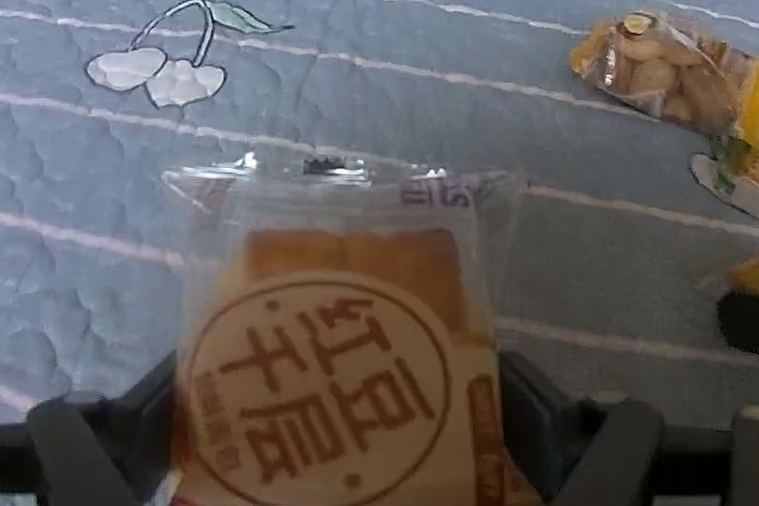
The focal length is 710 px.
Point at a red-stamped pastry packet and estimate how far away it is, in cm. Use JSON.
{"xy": [339, 371], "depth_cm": 10.9}
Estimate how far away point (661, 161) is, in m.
0.277
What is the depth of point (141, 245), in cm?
22.8
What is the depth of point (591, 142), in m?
0.281
